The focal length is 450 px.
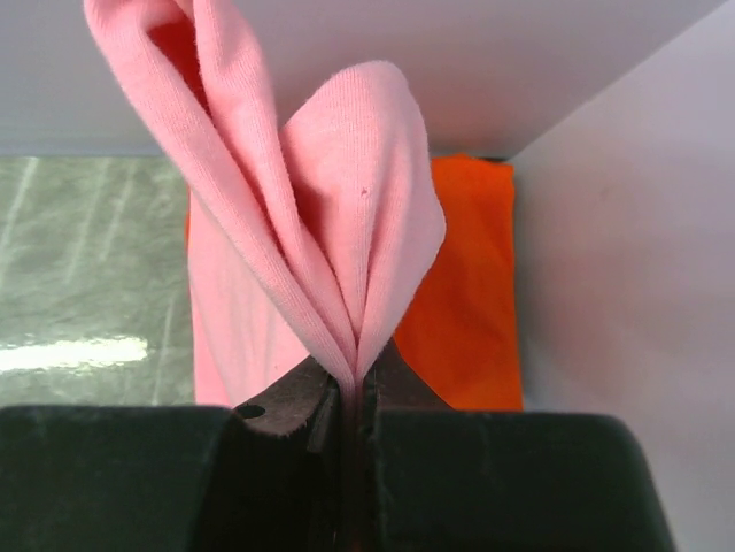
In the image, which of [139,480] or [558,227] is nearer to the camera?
[139,480]

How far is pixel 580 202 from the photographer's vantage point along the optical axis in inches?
11.74

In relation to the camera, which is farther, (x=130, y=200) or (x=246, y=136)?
(x=130, y=200)

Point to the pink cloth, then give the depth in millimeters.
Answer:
(310, 229), 104 millimeters

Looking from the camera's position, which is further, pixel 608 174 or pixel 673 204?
pixel 608 174

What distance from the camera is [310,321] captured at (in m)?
0.094

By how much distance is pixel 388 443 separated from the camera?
0.105ft

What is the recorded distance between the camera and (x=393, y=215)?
10.3 cm

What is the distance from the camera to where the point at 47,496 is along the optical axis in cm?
3.0

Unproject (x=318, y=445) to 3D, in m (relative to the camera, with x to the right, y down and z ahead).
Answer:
(-0.008, 0.024, 0.062)

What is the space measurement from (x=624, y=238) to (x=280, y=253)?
0.771 feet

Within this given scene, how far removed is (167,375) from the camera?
0.309m

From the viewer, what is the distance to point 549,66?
0.242 m

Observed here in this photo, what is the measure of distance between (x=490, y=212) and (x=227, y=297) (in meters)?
0.204

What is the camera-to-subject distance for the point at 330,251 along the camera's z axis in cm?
10.3

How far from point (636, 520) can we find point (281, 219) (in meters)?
0.080

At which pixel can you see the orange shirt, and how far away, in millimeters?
(471,299), 333 millimeters

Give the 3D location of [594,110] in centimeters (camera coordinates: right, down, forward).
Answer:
(13.7, -10.2, 28.1)

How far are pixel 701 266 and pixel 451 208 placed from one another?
165 mm
